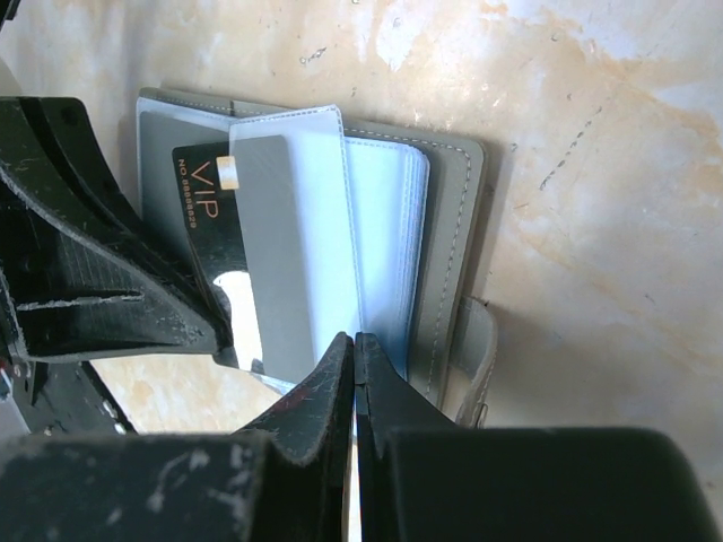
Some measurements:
Prompt: I want to know how far the spot at pixel (617, 168) is from the camera. Give it in centimeters. Number only.
Response: 10.6

Prompt: I want to know how far the spot at pixel (75, 353) is from the camera. Give it in centimeters. Number only.
Response: 19.9

Prompt: I want to know how far the spot at pixel (717, 501) is from the camera. Give it in centimeters. Number only.
Response: 10.2

Prompt: I want to know how far the spot at pixel (542, 95) is from the camera. Give it in centimeters. Number only.
Response: 11.4

